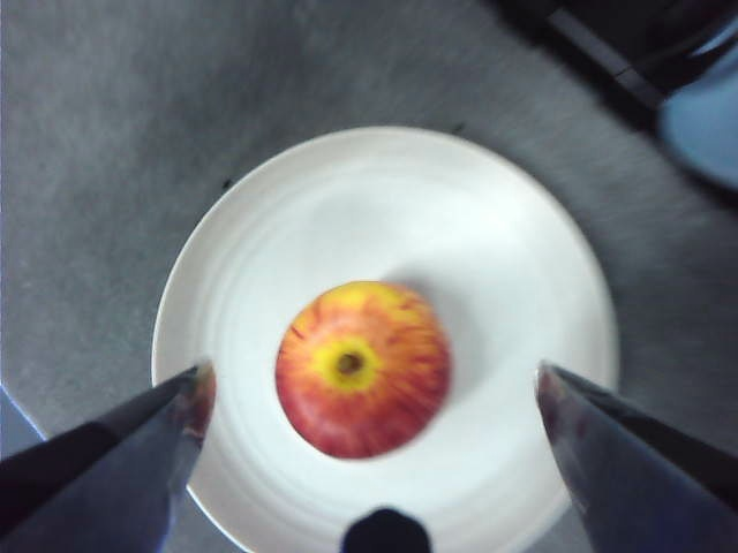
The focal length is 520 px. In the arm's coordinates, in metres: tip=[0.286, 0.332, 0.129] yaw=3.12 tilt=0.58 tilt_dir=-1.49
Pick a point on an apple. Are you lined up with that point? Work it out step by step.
Apple: at (362, 375)
Spot straight below the gripper: (385, 377)
Offset right in the picture ≈ -0.008 m
Offset up in the picture ≈ 0.001 m
Picture right, in the arm's axes = (cos(yaw), sin(yaw)) = (cos(3.12), sin(3.12)) = (-1.000, 0.022)
Picture up, in the arm's axes = (-sin(yaw), cos(yaw)) = (-0.022, -1.000)
Move = offset right × picture right + offset up × picture up = -0.008 × (-1.000, 0.022) + 0.001 × (-0.022, -1.000) = (0.008, -0.001) m
Goal = tip + move = (0.286, 0.332) + (0.008, -0.001) = (0.294, 0.331) m
Distance to move = √(0.008² + (-0.001)²) = 0.008 m
Lined up (within 0.02 m)? 0.008 < 0.02, so yes
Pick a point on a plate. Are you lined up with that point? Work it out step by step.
Plate: at (423, 210)
Spot straight below the gripper: (385, 377)
Offset right in the picture ≈ 0.015 m
Offset up in the picture ≈ 0.079 m
Picture right, in the arm's axes = (cos(yaw), sin(yaw)) = (cos(3.12), sin(3.12)) = (-1.000, 0.022)
Picture up, in the arm's axes = (-sin(yaw), cos(yaw)) = (-0.022, -1.000)
Move = offset right × picture right + offset up × picture up = 0.015 × (-1.000, 0.022) + 0.079 × (-0.022, -1.000) = (-0.017, -0.079) m
Goal = tip + move = (0.286, 0.332) + (-0.017, -0.079) = (0.269, 0.253) m
Distance to move = √((-0.017)² + (-0.079)²) = 0.081 m
Lined up (within 0.02 m)? 0.081 ≥ 0.02, so no
